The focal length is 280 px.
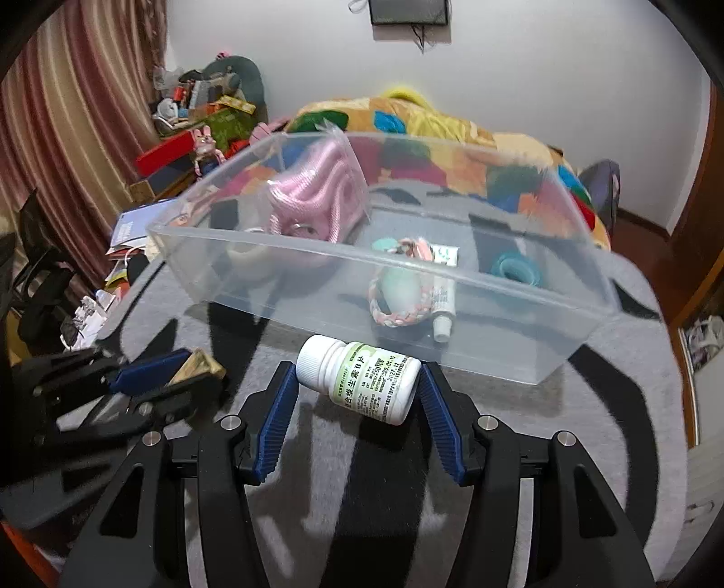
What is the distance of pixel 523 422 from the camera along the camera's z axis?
0.120 metres

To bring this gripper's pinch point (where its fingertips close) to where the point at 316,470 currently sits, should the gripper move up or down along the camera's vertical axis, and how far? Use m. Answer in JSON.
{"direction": "down", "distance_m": 0.046}

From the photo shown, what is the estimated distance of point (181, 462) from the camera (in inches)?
2.37

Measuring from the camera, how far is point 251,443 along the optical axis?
0.226 ft

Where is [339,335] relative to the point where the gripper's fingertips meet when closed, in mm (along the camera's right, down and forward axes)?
(-10, -16, 31)

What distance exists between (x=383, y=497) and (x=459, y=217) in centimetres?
22.6

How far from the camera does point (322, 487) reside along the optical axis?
11.1 centimetres

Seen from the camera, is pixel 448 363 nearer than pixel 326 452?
No

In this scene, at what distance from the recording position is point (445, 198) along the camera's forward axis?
226 millimetres

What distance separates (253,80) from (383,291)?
1855 mm

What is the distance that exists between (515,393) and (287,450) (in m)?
0.126

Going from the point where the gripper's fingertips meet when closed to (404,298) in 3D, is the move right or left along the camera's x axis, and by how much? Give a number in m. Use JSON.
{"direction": "right", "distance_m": 0.019}

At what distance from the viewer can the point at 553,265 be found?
0.503 feet

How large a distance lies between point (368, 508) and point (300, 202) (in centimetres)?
17.0

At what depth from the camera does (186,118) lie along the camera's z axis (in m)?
1.210

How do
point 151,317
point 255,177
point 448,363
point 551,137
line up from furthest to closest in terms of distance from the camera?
point 551,137 → point 255,177 → point 151,317 → point 448,363

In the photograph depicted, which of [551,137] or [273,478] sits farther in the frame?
[551,137]

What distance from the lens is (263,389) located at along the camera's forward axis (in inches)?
5.81

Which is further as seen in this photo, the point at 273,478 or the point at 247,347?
the point at 247,347

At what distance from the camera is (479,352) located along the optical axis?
126mm

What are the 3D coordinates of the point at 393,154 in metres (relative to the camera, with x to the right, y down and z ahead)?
(0.032, -0.123, 0.210)

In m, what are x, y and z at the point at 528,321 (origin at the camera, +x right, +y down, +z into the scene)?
(0.071, 0.009, 0.098)

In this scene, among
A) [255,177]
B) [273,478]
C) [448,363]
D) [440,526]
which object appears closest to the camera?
[440,526]

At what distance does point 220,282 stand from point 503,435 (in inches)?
6.58

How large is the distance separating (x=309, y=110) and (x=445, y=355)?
767 millimetres

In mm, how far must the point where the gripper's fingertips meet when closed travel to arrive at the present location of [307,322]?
49

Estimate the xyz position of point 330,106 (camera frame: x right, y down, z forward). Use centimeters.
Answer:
(-7.0, -54.5, 64.6)
